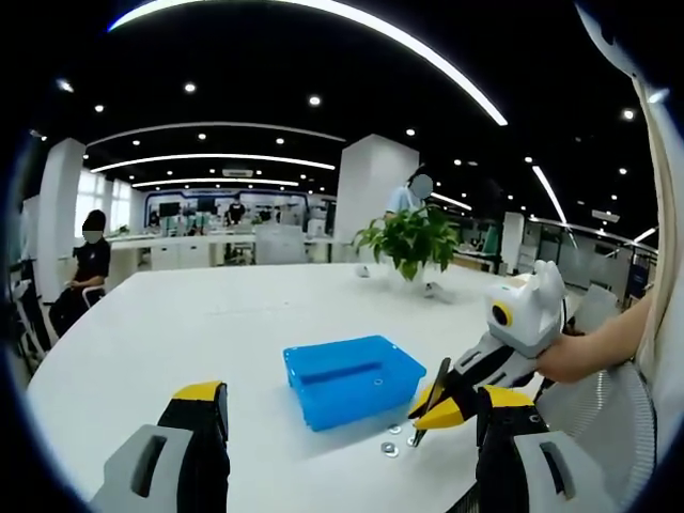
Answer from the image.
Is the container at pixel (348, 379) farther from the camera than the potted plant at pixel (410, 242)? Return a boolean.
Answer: False
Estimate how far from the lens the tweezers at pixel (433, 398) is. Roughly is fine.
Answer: ~0.19 metres.
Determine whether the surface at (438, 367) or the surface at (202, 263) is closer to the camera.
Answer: The surface at (438, 367).
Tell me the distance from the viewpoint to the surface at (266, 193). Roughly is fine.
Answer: ~4.57 metres.
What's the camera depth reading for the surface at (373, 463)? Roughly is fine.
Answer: ~0.18 metres.
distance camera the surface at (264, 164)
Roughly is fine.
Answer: ~4.28 metres.
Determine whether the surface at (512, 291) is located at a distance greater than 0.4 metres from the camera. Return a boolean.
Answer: False
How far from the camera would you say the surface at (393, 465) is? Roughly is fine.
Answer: ~0.17 metres.
